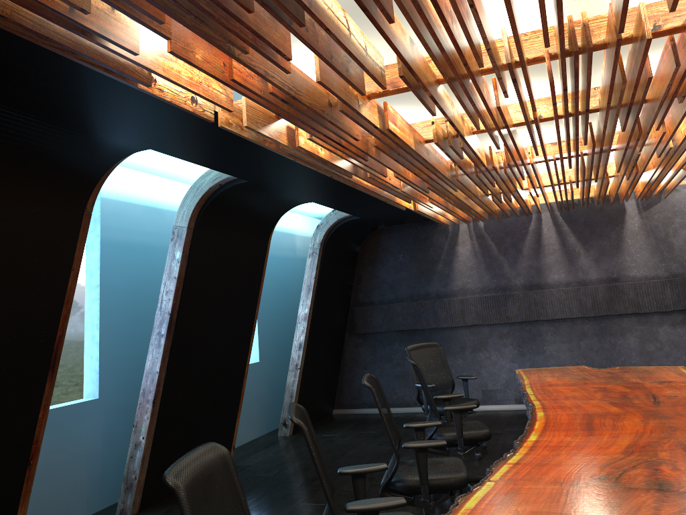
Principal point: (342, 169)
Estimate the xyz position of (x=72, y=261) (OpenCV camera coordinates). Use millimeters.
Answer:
(-2109, 720, 4572)

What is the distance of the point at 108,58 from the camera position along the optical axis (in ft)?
9.07

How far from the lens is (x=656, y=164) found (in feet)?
21.0

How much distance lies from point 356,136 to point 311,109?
0.77 m

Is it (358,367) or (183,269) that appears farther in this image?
(358,367)

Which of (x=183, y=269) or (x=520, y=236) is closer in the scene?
(x=183, y=269)

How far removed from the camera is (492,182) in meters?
6.44

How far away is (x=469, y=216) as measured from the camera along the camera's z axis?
31.5ft

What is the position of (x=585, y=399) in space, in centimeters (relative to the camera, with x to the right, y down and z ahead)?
(202, 191, 489)

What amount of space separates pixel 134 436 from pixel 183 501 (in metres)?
4.24

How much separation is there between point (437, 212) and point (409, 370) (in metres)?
3.07

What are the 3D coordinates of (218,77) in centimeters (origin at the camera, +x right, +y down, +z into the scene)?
(-64, -47, 299)

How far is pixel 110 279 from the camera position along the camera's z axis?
6.42m

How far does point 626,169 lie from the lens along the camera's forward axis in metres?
6.26

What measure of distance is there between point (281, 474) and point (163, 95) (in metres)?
5.03

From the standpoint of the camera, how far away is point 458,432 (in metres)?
5.09

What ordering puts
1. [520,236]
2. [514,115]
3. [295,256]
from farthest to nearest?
[295,256] → [520,236] → [514,115]

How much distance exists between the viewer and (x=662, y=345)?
8.46 metres

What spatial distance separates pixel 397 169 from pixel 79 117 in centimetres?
283

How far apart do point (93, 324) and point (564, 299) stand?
21.9 feet

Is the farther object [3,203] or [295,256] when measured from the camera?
[295,256]

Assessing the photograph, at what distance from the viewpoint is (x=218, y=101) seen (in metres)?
3.36

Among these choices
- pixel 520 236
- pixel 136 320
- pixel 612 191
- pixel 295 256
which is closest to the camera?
pixel 136 320
